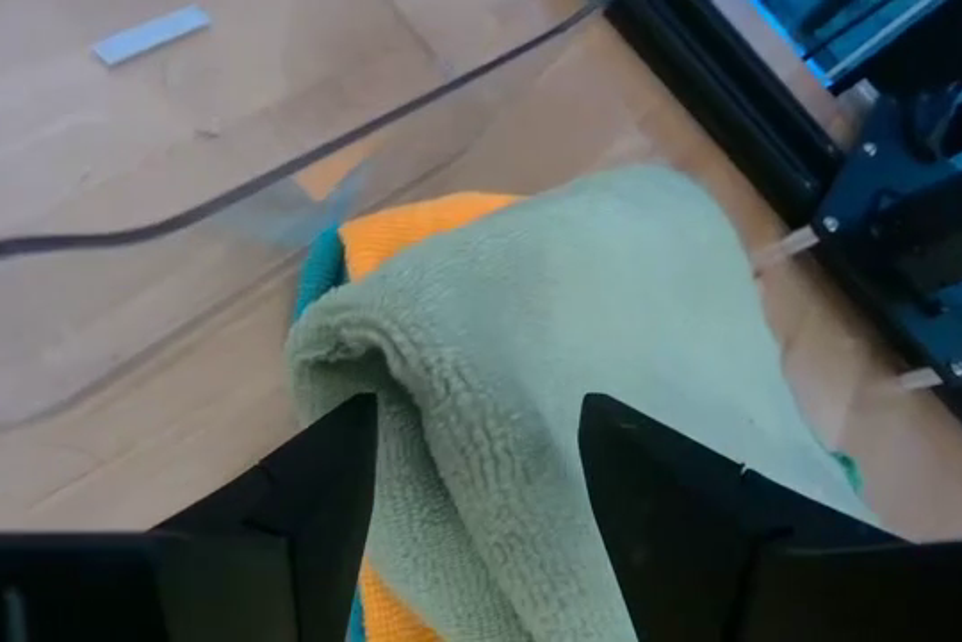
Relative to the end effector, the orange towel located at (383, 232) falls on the left.
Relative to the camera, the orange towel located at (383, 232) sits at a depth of 6.8 inches.
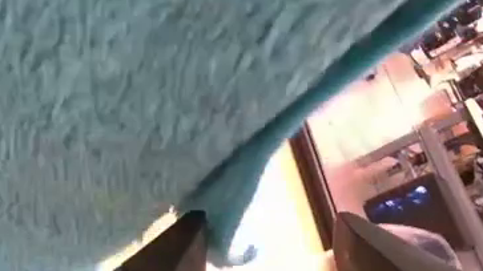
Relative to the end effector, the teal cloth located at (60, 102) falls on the left.
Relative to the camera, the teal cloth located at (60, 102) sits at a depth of 3.3 inches.
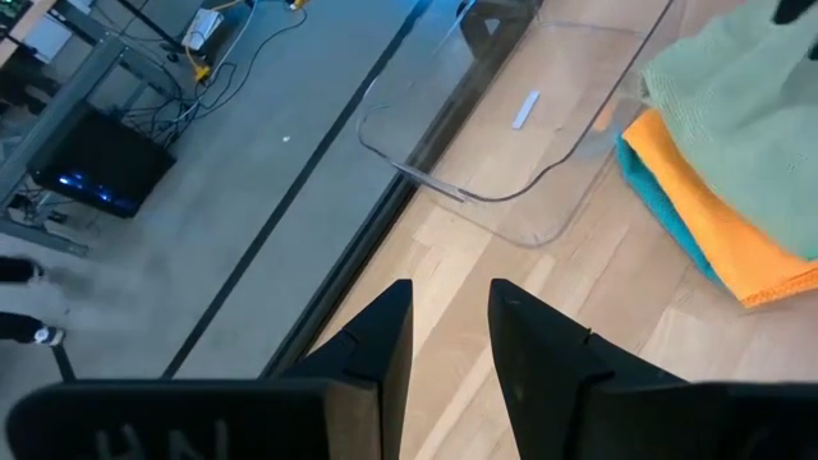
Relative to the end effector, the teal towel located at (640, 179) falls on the right.
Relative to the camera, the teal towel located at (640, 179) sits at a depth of 12.4 inches.
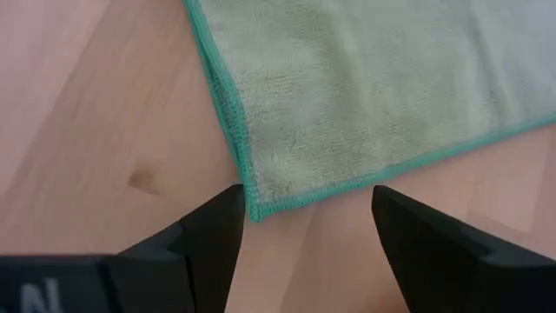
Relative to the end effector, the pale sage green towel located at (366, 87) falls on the right.
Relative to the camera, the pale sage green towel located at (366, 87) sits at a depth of 6.6 inches.
